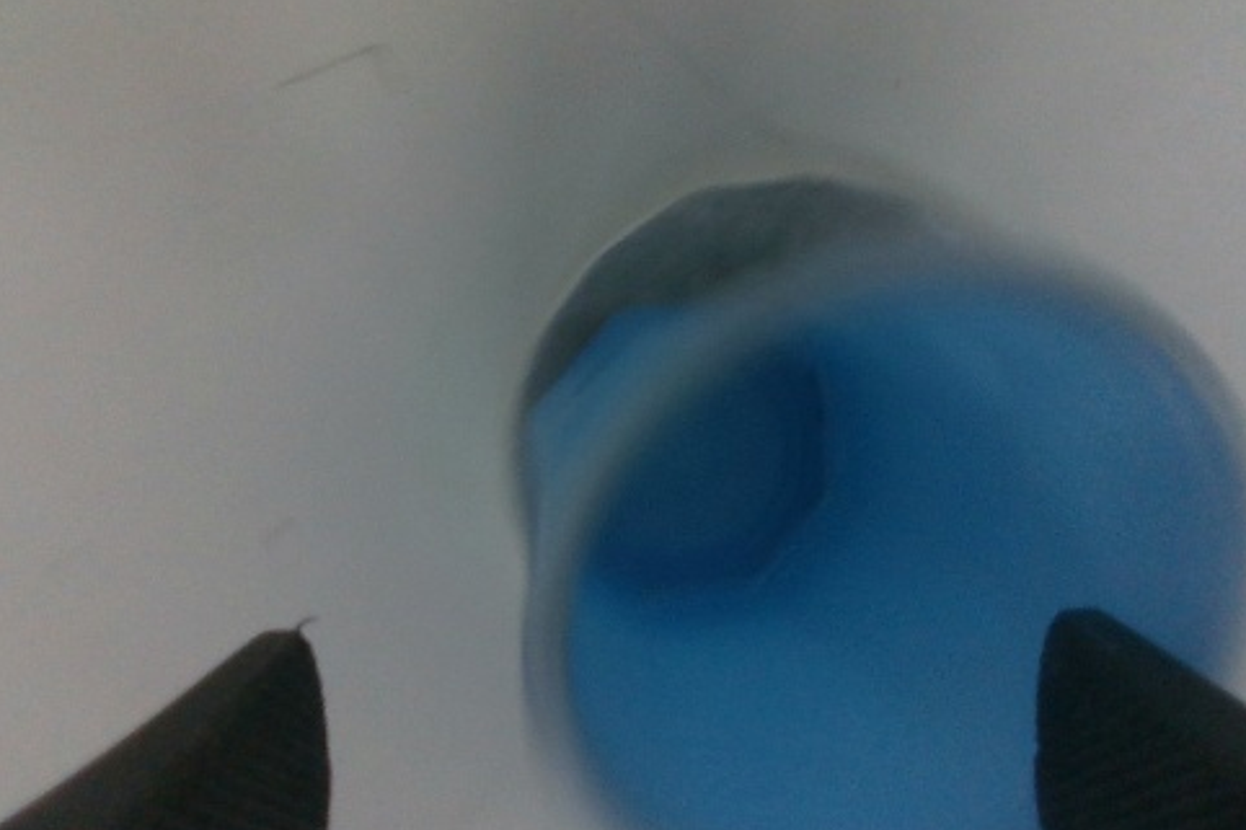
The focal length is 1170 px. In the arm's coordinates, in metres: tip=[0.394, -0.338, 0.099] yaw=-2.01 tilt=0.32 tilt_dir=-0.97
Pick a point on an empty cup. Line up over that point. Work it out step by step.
Empty cup: at (900, 564)
Spot straight below the gripper: (600, 545)
Offset right in the image ~ 0.049 m
Offset up in the image ~ -0.006 m
Image right, in the arm's axes = (cos(yaw), sin(yaw)) = (cos(-2.01), sin(-2.01)) = (-0.425, -0.905)
Image up, in the arm's axes = (-sin(yaw), cos(yaw)) = (0.905, -0.425)
Move = offset right * image right + offset up * image up = 0.049 * (-0.425, -0.905) + (-0.006) * (0.905, -0.425) = (-0.026, -0.042) m
Target = tip + move = (0.394, -0.338) + (-0.026, -0.042) = (0.368, -0.380) m
Distance to move = sqrt((-0.026)**2 + (-0.042)**2) = 0.049 m
Lined up already (within 0.02 m)? 0.049 >= 0.02, so no
